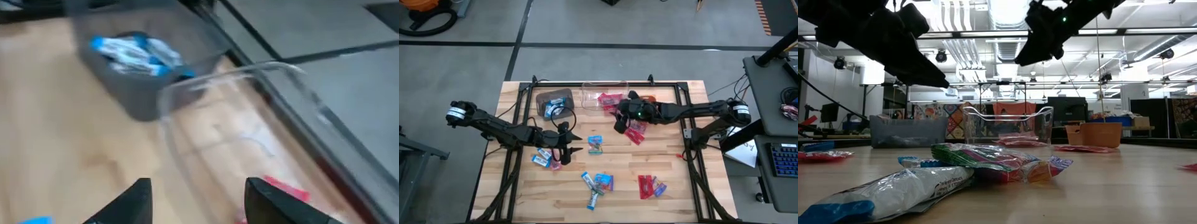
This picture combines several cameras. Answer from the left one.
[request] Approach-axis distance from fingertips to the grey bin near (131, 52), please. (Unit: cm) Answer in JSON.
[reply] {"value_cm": 36.4}
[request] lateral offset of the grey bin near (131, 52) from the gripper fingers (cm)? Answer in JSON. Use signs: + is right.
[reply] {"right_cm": -7.7}
